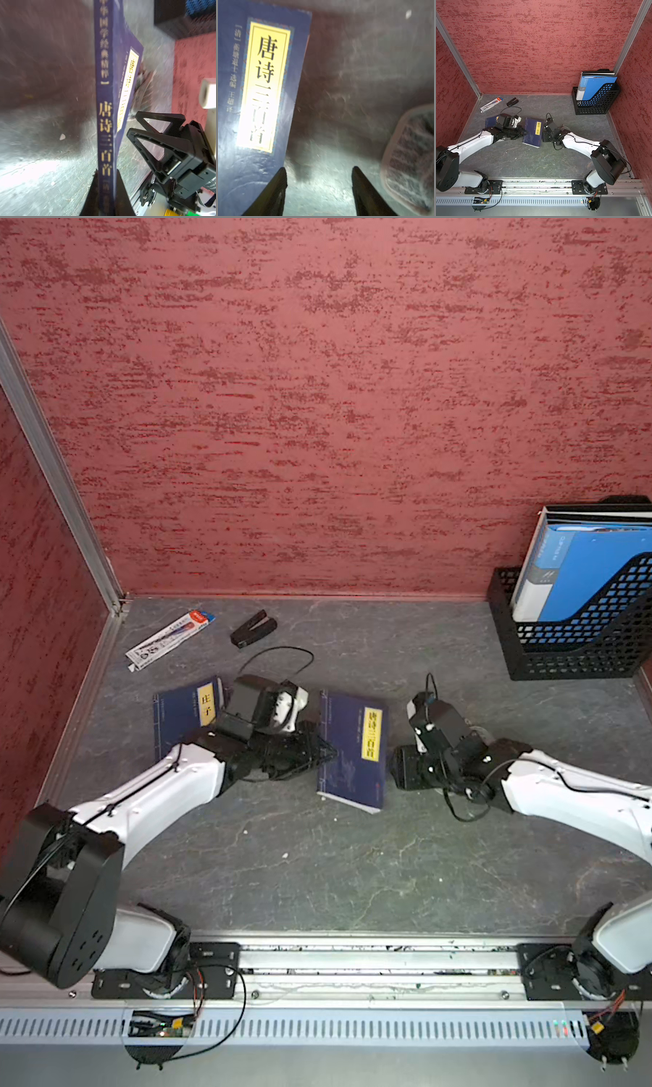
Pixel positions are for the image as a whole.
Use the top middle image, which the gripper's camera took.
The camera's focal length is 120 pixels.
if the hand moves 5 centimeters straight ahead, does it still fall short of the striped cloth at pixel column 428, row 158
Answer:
no
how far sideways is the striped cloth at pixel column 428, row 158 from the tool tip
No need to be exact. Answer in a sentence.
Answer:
The lateral shift required before the jaws line up with the striped cloth at pixel column 428, row 158 is 0.12 meters right.
